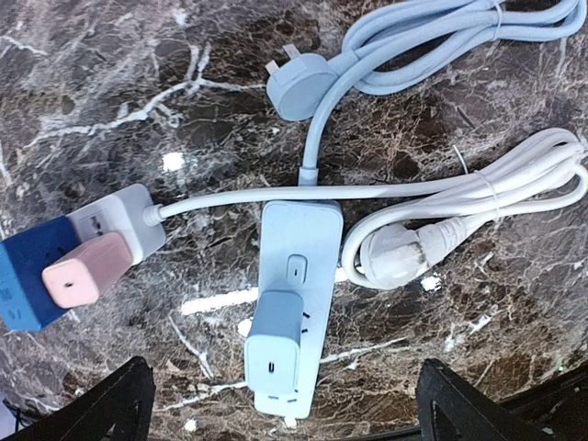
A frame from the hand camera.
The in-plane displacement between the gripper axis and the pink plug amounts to 0.105 metres left and 0.001 metres up.
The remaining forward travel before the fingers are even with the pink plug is 0.058 metres.
